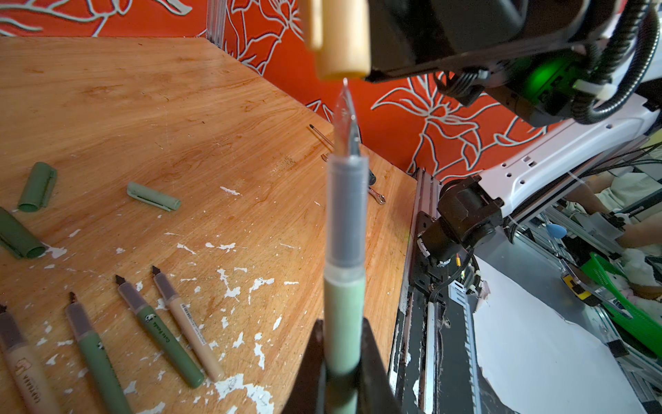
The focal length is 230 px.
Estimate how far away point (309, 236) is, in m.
0.35
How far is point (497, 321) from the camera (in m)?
0.41
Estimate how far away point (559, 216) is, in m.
0.97
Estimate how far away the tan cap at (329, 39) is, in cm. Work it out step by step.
Physical size ≈ 1.4 cm
Edges: (304, 40), (370, 38)
Size in the image = √((370 - 304)² + (40 - 38)²) = 66 px
Depth = focal length · physical size / size in the image = 230 · 1.4 / 66 = 4.9 cm
